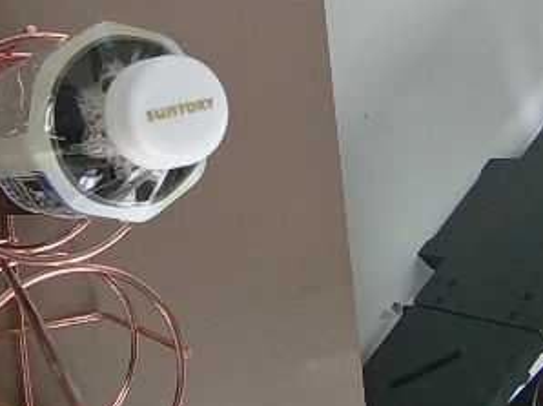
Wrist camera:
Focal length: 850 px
Along the camera's viewing axis, the spot at (x=53, y=124) is 9.6 in out.
Along the camera's viewing axis, the spot at (x=119, y=390) is 17.4 in out.
The camera sees the spot at (x=183, y=64) at a depth of 8.9 in.
Of the spot at (x=525, y=152) and the spot at (x=292, y=368), the one farther from the camera is the spot at (x=525, y=152).
